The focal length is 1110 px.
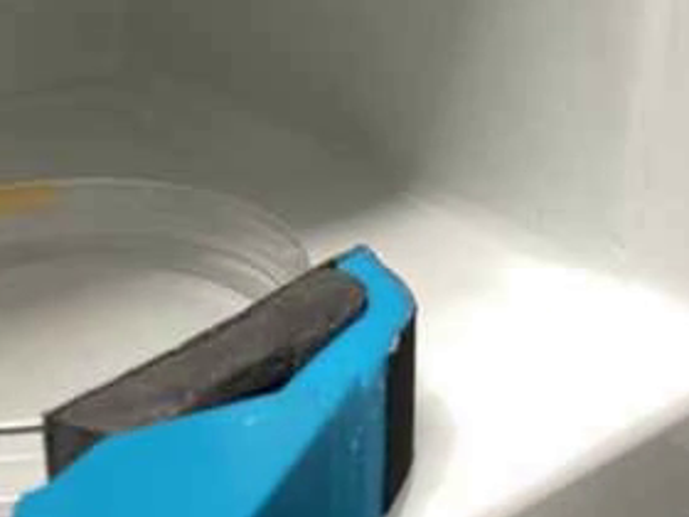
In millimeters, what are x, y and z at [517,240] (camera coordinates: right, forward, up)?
(39, 248, 4)

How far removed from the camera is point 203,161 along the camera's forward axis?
11.74 inches

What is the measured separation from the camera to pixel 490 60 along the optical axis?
0.24 metres

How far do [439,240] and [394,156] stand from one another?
0.04m

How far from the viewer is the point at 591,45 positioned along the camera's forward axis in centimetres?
21.7

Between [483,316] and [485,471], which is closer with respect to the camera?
[485,471]

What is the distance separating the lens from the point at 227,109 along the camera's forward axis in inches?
13.19

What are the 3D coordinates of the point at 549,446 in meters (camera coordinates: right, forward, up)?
(0.035, 0.189, -0.032)

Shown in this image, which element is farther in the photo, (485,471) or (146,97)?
(146,97)

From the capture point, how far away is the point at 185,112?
0.33 m

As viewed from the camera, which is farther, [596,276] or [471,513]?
[596,276]

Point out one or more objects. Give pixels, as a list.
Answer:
- petri dish [33, 331]

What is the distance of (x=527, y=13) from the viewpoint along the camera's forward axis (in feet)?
0.75

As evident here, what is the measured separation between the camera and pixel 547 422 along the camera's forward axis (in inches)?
7.66

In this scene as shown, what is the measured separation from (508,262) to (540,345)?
0.107 ft

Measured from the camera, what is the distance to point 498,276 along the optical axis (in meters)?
0.24

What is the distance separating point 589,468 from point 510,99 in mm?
87

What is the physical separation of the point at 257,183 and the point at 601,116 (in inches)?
3.86
